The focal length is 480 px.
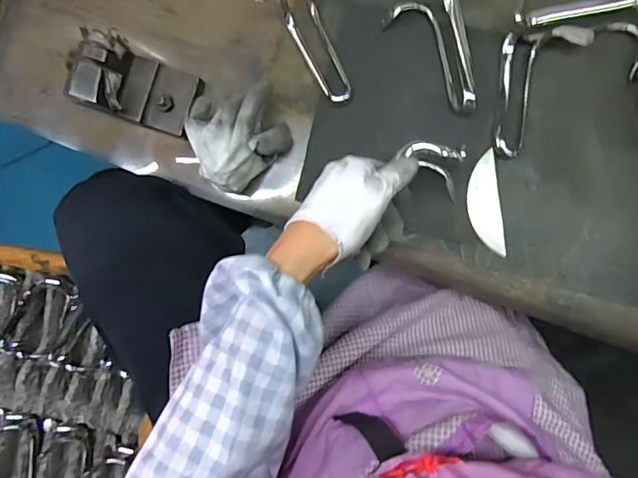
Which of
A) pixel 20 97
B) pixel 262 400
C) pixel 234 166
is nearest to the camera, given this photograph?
pixel 262 400

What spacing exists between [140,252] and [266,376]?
176 mm

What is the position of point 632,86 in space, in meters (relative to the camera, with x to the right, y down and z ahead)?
(0.300, -0.146, 0.464)

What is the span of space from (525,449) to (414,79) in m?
0.338

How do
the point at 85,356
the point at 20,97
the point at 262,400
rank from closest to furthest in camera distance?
the point at 262,400, the point at 20,97, the point at 85,356

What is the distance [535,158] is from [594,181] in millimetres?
60

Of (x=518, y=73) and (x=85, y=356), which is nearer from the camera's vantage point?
(x=518, y=73)

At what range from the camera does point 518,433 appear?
38.9 centimetres

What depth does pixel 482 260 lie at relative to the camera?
473mm

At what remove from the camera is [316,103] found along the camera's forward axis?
48.8 cm

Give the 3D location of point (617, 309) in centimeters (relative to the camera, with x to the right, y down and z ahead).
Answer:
(28.2, 6.7, 45.8)

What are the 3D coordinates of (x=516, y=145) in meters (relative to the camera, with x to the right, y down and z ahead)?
(0.189, -0.090, 0.465)

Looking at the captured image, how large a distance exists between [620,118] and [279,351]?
0.392 meters

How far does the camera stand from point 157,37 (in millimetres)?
508

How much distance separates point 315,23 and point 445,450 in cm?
41.4

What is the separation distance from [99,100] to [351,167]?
24.4 cm

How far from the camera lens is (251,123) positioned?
0.433m

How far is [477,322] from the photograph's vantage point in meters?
0.552

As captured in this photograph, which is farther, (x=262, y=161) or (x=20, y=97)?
(x=20, y=97)

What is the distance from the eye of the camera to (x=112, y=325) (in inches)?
17.54

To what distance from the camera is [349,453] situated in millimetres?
419

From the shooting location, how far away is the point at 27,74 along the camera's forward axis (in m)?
0.515

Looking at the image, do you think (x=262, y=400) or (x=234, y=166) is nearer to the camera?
(x=262, y=400)
